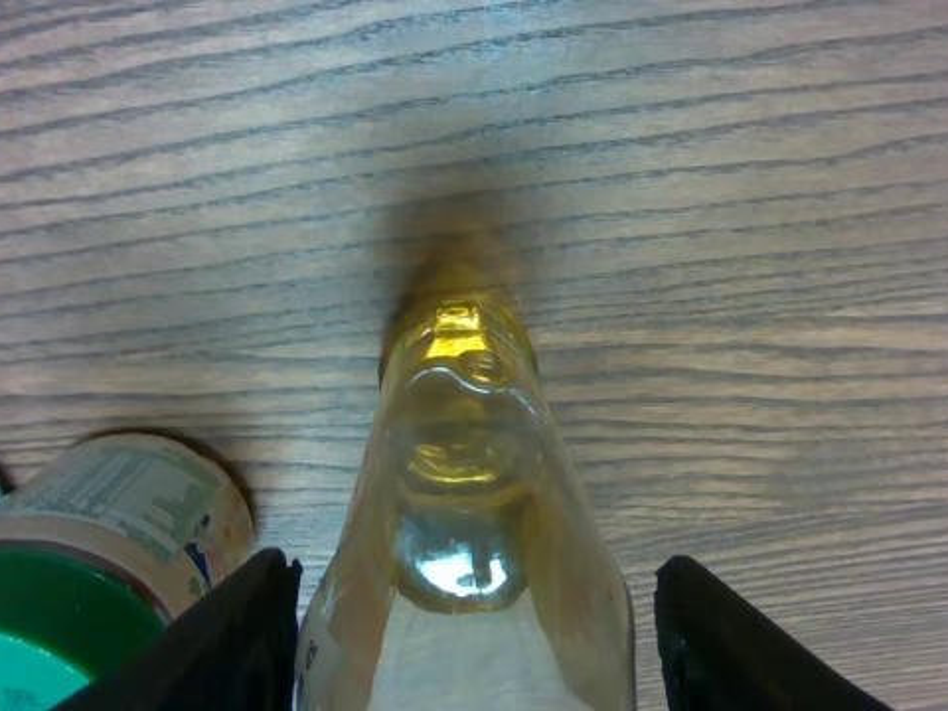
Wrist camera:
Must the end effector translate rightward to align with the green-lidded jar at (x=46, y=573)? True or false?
False.
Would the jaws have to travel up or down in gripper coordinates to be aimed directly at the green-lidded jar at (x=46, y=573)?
Down.
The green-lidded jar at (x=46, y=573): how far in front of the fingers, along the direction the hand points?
Around 2.6 cm.
